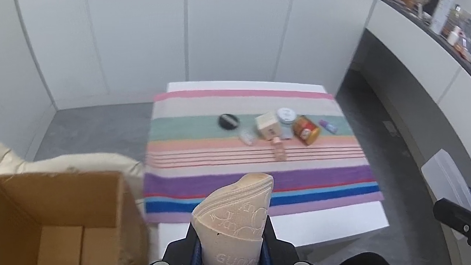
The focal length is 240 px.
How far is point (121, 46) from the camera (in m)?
0.991
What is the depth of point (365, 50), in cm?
164.0
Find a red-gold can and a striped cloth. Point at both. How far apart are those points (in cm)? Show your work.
Red-gold can: pixel (304, 128), depth ≈ 59.0 cm
Striped cloth: pixel (192, 156), depth ≈ 56.2 cm
Difference in the image plane ≈ 29.1 cm
Depth difference = 59.0 - 56.2 = 2.8 cm
Distance = √(difference in the image plane² + depth difference²) = √(29.1² + 2.8²) = 29.2 cm
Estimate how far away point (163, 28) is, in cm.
95.3
